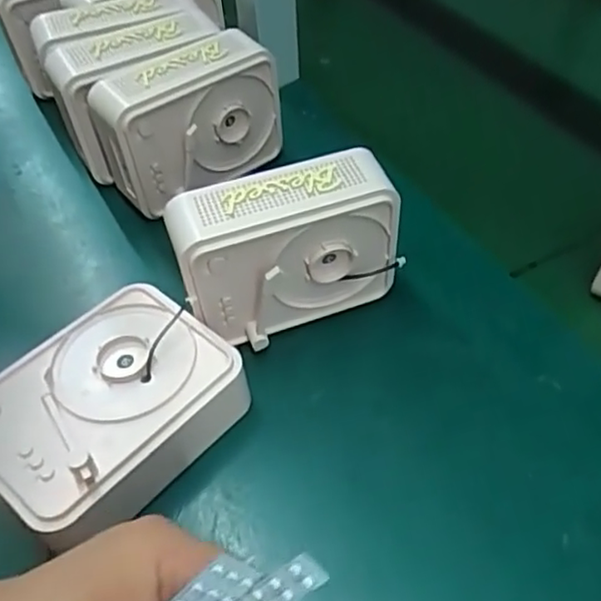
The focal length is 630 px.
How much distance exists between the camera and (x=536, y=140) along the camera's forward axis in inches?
28.25

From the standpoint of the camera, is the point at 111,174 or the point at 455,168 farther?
the point at 455,168

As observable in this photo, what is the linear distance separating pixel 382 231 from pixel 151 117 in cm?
16.8

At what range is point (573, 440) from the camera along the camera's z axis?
345mm

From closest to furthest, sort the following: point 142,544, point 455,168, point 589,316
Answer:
point 142,544
point 589,316
point 455,168

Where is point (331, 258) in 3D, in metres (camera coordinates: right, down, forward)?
(0.018, -0.024, 0.367)

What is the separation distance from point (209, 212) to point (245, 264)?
3.4 centimetres

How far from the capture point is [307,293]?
1.261 ft

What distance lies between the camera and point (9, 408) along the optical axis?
0.33 m

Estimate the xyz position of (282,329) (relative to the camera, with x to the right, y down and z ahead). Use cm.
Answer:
(-1.1, 1.8, 40.2)

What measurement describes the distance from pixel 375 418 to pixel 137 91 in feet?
0.84

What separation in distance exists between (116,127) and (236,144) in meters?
0.10

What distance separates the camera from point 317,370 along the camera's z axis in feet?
1.28

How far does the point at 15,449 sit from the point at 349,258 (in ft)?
0.65

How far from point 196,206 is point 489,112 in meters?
0.48

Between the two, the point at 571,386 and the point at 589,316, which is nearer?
the point at 571,386

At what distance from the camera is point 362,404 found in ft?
1.22

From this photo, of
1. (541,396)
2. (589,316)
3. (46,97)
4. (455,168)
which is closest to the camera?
(541,396)

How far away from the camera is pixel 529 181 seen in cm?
75.1

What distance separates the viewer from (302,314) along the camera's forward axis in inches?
15.65

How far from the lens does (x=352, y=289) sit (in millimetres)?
394

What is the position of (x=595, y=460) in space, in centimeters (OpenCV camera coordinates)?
(16.2, 8.8, 33.8)

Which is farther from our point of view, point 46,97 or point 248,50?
point 46,97
